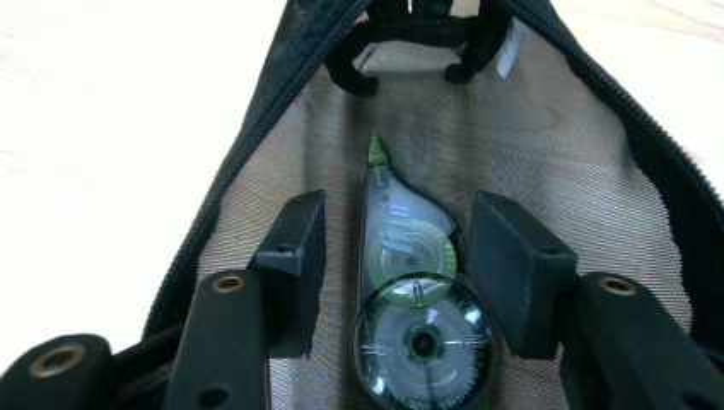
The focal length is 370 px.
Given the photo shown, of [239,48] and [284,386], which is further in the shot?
[239,48]

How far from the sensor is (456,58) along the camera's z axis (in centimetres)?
16.1

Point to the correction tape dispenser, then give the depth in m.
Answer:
(410, 299), 0.096 m

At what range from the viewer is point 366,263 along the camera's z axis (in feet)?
0.36

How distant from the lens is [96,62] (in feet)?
0.61

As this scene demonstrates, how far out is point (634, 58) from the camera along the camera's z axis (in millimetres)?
151

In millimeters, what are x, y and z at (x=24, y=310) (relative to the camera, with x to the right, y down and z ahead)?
(-146, 46, 160)

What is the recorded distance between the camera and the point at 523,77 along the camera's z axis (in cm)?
15.5

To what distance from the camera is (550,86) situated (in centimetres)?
15.3

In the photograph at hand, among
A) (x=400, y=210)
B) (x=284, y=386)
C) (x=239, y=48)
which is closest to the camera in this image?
(x=400, y=210)

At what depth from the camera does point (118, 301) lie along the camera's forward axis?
0.15 m

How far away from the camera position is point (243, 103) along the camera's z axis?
6.69 inches

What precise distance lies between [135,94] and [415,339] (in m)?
0.17

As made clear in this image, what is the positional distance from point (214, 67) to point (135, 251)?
92mm

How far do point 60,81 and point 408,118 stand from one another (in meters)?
0.18

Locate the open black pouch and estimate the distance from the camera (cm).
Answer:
(581, 144), 14.6 cm

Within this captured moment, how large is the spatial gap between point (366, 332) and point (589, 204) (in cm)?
10.2

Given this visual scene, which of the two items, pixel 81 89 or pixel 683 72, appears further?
pixel 81 89

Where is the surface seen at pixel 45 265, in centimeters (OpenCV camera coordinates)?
(-14.1, 2.7, 16.4)
